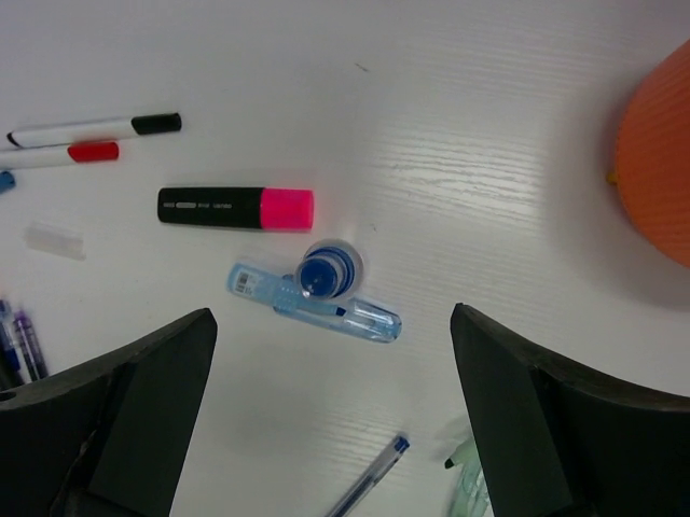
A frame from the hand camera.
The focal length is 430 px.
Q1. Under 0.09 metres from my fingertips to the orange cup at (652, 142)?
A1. no

